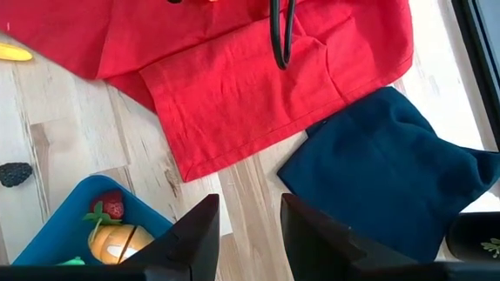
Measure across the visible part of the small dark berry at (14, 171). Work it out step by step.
Real size ≈ 2.1 cm
Edges: (14, 163), (14, 185)
Size in pixels = 185 - 163 = 22 px
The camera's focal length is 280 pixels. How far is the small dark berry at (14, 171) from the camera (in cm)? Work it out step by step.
Depth = focal length * real size / size in pixels = 280 * 2.1 / 22 = 26.7 cm
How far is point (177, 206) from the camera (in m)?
0.31
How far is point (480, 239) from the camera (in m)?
0.34
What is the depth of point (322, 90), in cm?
35.3
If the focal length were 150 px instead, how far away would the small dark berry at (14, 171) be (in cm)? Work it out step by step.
Depth = focal length * real size / size in pixels = 150 * 2.1 / 22 = 14.3 cm
